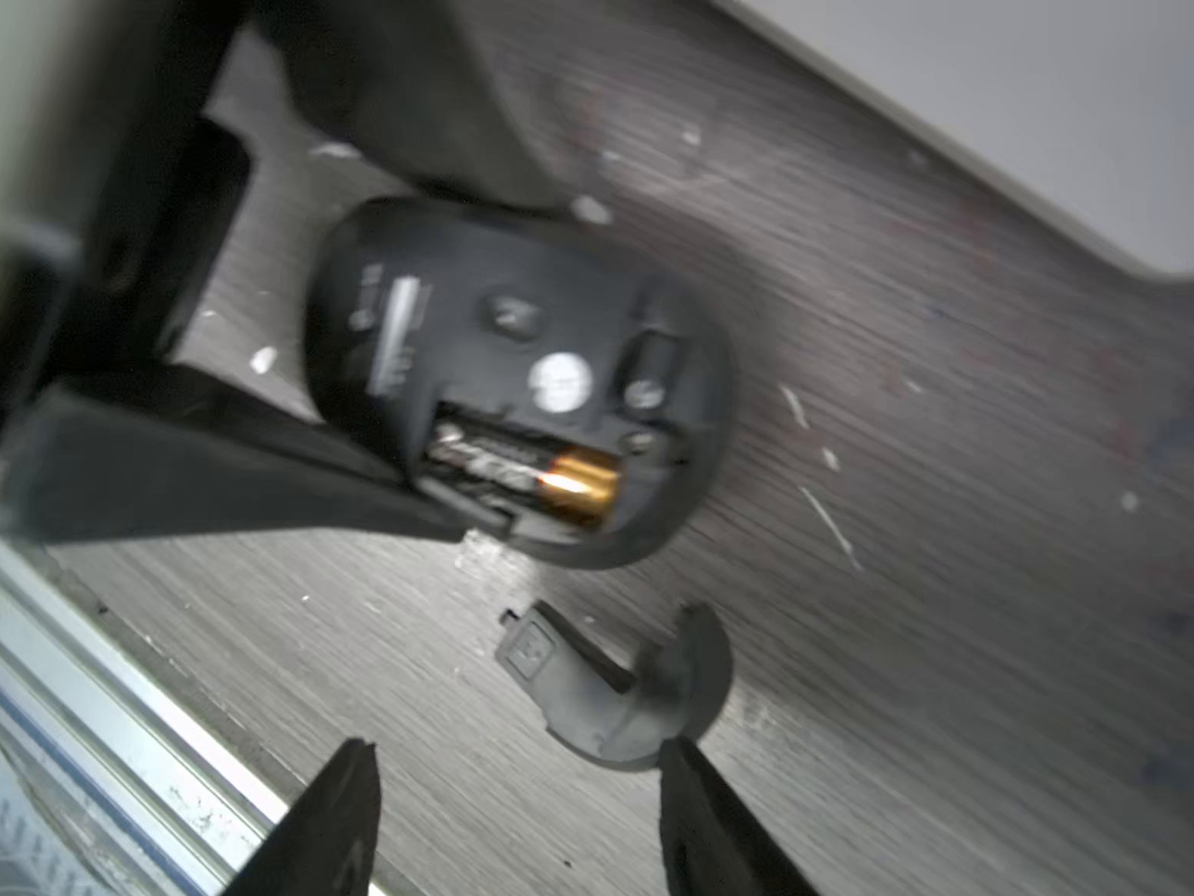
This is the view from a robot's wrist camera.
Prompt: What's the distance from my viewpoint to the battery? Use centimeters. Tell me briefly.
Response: Roughly 9.9 cm from the viewpoint.

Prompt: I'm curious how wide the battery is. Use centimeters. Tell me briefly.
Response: Around 1.1 cm, I'd say.

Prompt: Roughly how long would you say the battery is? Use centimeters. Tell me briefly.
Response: It measures roughly 3.8 cm.

